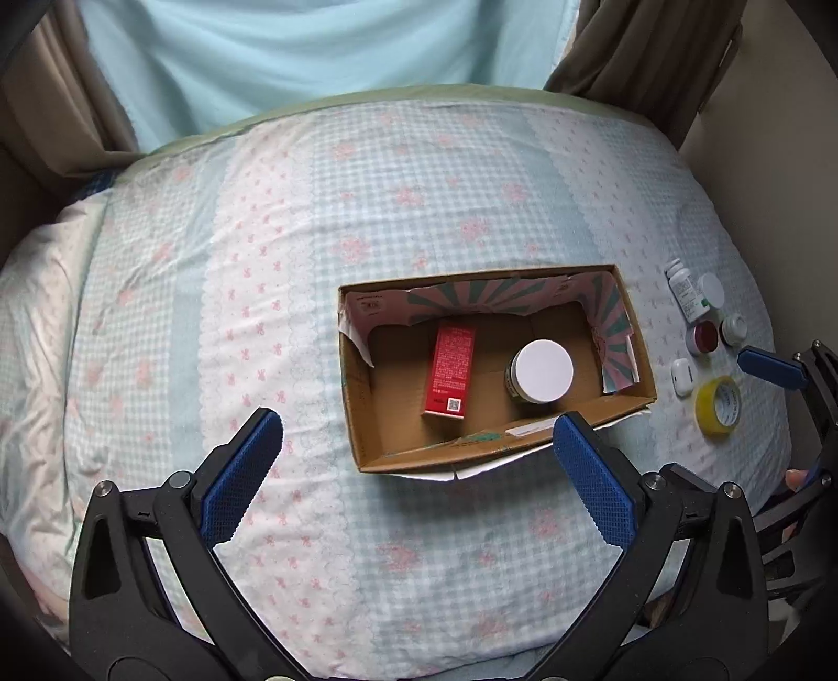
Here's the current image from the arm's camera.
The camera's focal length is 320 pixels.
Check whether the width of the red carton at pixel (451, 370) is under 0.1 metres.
Yes.
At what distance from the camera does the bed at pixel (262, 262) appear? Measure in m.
Somewhere near 0.412 metres.
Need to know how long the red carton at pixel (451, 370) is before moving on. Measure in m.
0.097 metres end to end.
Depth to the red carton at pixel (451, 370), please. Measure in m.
Around 0.332 metres.
